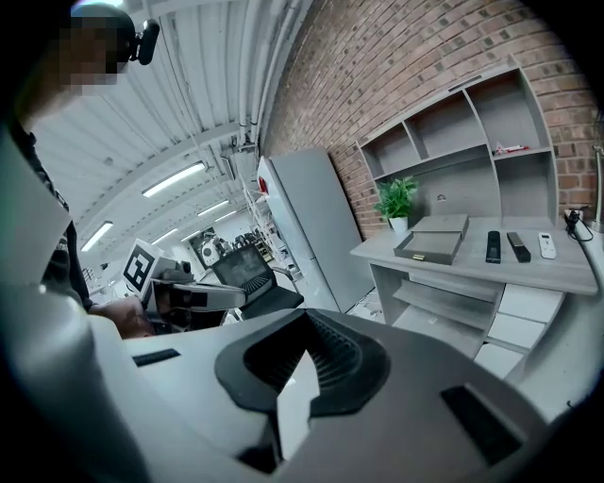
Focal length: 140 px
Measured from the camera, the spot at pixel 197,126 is 1.5 m away.
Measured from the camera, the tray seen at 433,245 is 0.5 m away.
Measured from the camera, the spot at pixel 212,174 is 3.1 m away.
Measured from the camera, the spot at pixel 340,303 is 1.2 m away.
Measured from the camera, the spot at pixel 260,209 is 2.3 m away.
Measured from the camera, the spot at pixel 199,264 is 3.6 m away.
